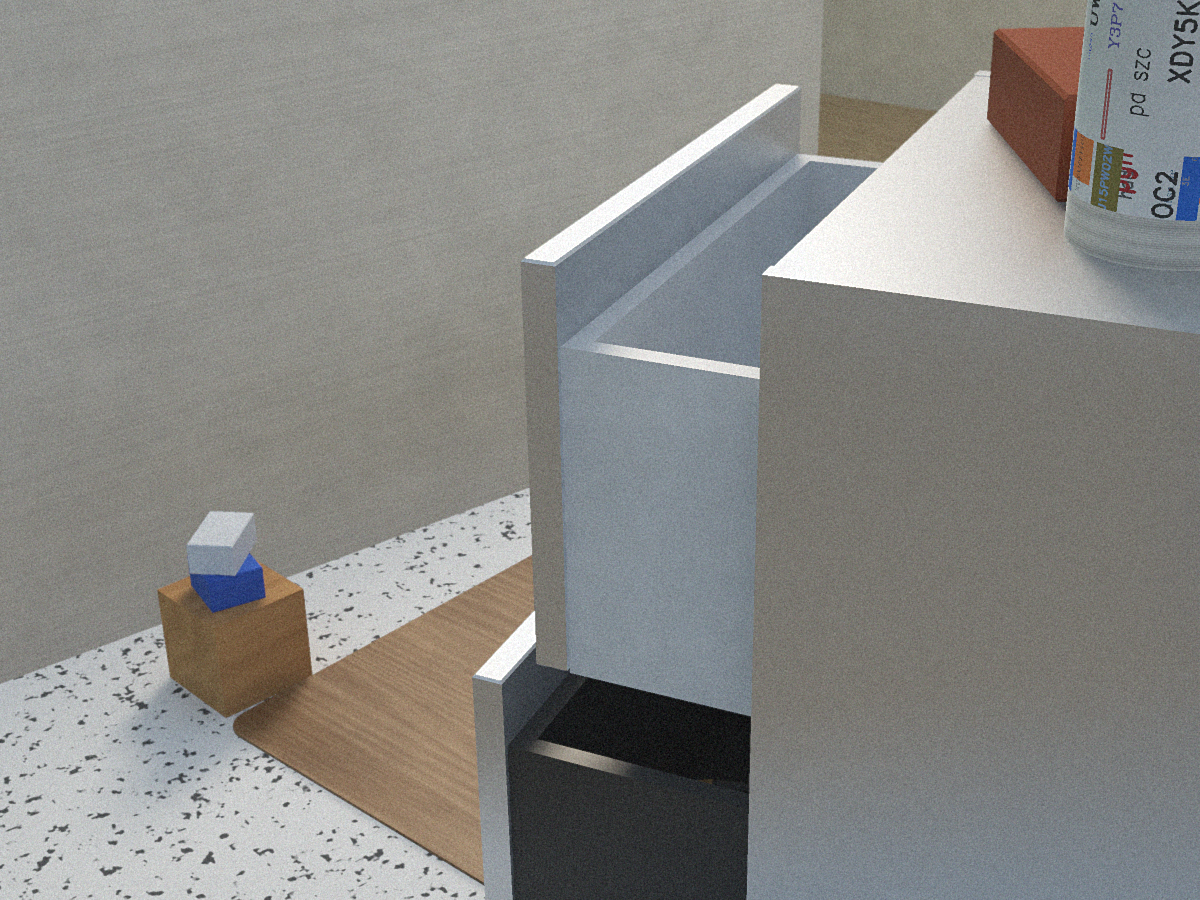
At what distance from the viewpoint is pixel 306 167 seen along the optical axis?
3.720 ft

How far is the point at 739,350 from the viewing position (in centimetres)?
68.9

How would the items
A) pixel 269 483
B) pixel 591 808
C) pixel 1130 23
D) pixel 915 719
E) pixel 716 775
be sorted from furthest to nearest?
pixel 269 483 → pixel 716 775 → pixel 591 808 → pixel 915 719 → pixel 1130 23

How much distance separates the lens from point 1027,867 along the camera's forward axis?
1.773ft

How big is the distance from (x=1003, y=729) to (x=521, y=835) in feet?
0.669

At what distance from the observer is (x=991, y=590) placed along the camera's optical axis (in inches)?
19.93

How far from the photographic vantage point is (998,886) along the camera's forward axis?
0.548m

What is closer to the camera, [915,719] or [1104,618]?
[1104,618]

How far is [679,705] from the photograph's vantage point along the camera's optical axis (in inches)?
30.64

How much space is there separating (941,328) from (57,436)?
0.746 m

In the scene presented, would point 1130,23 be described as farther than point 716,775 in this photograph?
No

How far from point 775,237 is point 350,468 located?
596mm

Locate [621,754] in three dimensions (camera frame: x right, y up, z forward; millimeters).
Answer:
(9, -126, 720)

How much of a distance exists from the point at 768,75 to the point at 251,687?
71.1 centimetres

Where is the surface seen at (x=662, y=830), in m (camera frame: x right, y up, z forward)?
(0.022, -0.135, 0.616)

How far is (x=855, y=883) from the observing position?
1.876ft

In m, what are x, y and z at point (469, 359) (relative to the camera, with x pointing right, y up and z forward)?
(-0.096, 0.067, 1.274)

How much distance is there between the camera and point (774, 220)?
2.301 ft

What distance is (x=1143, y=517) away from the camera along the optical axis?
47.7 cm

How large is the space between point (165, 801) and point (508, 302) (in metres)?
0.553

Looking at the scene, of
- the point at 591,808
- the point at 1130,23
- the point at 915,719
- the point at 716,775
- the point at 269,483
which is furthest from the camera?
the point at 269,483

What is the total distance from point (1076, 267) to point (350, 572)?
1.970 feet

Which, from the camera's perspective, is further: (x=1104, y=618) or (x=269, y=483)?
(x=269, y=483)
